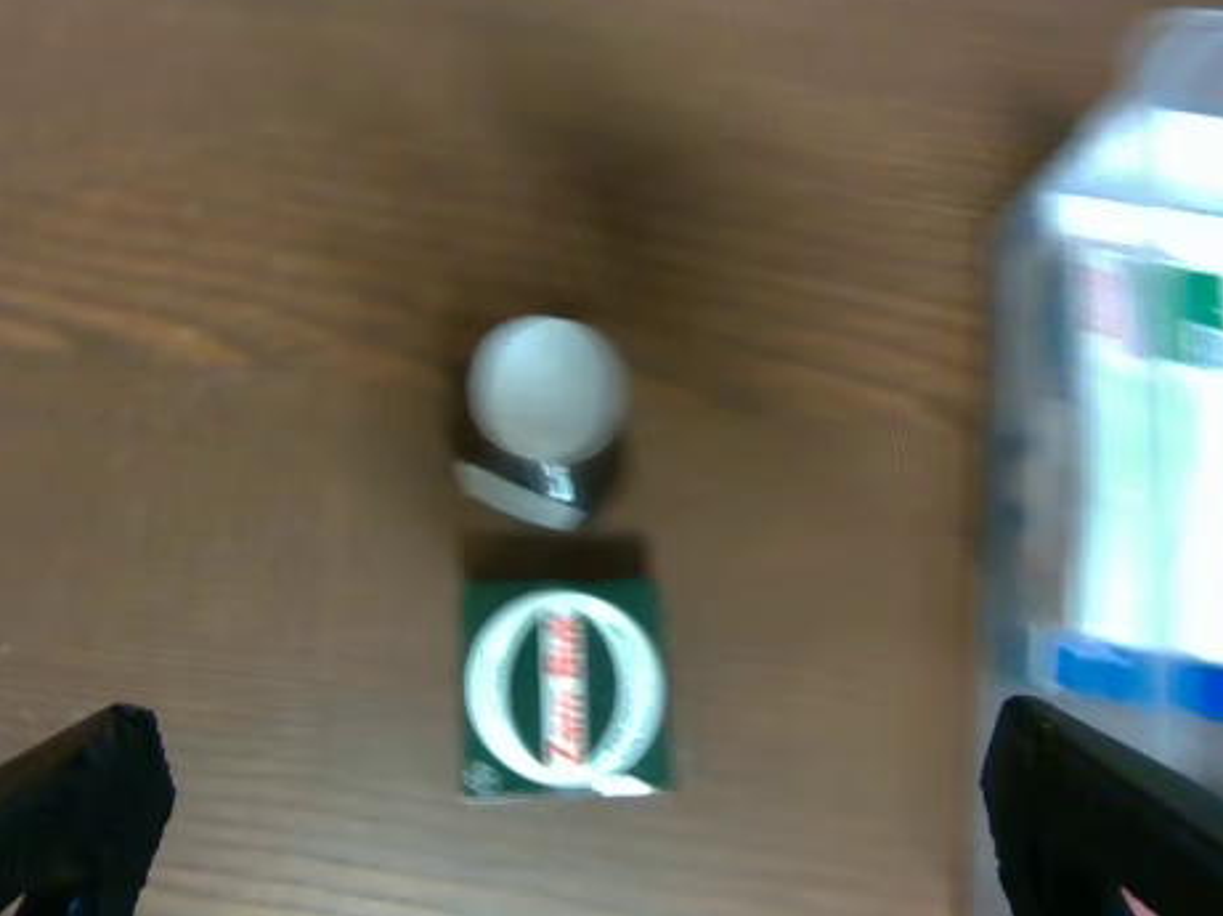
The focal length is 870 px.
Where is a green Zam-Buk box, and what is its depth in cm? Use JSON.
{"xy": [563, 667], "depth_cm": 25.9}
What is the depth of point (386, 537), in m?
0.29
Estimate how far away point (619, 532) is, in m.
0.29
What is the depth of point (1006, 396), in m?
0.30
